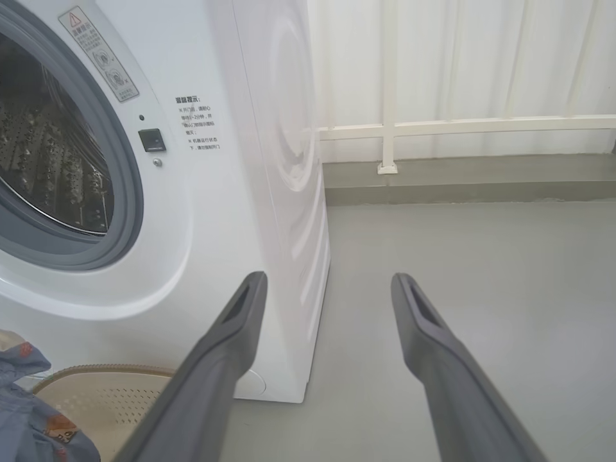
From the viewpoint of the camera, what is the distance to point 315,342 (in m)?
0.65

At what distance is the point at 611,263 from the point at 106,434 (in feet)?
3.90

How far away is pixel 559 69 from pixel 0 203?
1.49m

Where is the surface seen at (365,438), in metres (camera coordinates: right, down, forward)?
(0.091, 0.332, 0.475)

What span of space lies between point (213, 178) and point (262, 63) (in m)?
0.14

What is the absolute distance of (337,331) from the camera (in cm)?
67.7

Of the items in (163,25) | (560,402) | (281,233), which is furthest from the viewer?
(560,402)

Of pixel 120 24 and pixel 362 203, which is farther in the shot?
pixel 362 203

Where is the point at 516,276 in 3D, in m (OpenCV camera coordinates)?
(0.523, 0.112, 0.758)

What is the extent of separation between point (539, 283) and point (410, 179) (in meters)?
0.58

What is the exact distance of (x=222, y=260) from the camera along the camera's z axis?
375 millimetres

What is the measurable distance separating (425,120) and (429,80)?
5.17 inches

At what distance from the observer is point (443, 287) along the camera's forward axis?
0.76 meters

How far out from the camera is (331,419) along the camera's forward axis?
0.51 metres

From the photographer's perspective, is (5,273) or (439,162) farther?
(439,162)

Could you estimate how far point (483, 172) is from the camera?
1144 millimetres

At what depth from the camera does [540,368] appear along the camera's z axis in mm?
534

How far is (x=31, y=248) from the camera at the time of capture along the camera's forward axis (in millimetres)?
452

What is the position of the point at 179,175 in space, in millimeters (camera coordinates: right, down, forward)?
(-137, -59, 346)

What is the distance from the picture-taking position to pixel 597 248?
0.80m

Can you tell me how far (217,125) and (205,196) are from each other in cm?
7.5

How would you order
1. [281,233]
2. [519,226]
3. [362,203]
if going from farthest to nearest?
[362,203] > [519,226] > [281,233]

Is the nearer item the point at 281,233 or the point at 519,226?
the point at 281,233
